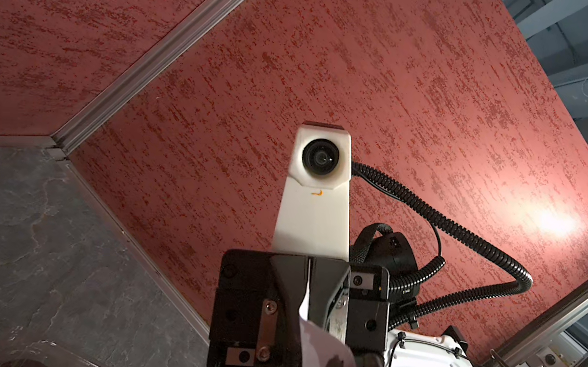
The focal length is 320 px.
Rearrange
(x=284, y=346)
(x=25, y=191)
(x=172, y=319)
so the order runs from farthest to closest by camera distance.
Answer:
(x=172, y=319) > (x=25, y=191) > (x=284, y=346)

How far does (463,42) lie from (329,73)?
306 millimetres

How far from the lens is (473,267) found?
718 mm

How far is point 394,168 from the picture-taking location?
72.6 centimetres

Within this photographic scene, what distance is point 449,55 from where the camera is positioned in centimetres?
67.5

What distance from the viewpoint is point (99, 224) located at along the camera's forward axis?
711 millimetres

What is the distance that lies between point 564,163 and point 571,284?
28.8cm

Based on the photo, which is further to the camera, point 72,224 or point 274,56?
point 274,56

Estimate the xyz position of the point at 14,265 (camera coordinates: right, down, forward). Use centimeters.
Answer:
(-38.7, 11.0, 54.0)

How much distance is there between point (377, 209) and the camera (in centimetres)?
74.2

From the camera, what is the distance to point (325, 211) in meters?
0.198

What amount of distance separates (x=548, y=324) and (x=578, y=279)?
132mm

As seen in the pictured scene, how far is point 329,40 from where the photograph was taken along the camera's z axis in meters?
0.715

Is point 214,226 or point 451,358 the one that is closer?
point 451,358

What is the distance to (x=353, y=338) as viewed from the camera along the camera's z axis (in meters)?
0.186

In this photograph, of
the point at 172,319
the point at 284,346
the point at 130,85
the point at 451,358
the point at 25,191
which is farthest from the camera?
the point at 130,85

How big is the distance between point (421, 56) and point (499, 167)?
301 mm

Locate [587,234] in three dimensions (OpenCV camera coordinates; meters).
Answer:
(0.709, 0.115, 0.669)

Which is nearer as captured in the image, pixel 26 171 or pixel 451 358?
pixel 451 358

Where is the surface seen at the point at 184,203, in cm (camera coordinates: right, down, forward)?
(-24.3, 4.4, 81.1)

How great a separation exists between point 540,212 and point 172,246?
87.8cm

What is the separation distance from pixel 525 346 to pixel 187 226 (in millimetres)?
854

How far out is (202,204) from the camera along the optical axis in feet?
2.642
